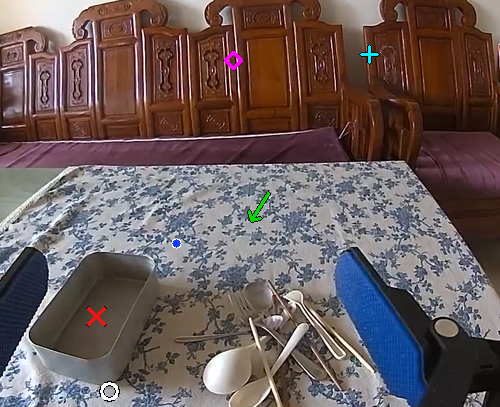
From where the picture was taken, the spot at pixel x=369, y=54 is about 142.0 cm away.
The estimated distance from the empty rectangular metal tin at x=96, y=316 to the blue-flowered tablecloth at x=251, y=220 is 35.2 cm.
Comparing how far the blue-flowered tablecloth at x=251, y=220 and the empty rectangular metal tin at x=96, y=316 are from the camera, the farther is the blue-flowered tablecloth.
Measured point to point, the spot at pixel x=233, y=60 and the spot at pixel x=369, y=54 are 61.8 cm apart.
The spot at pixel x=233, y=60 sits 147.9 cm from the camera.
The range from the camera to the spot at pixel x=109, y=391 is 36.4 cm.
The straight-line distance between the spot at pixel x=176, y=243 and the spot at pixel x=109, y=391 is 32.5 cm.
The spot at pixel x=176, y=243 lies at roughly 64.7 cm from the camera.
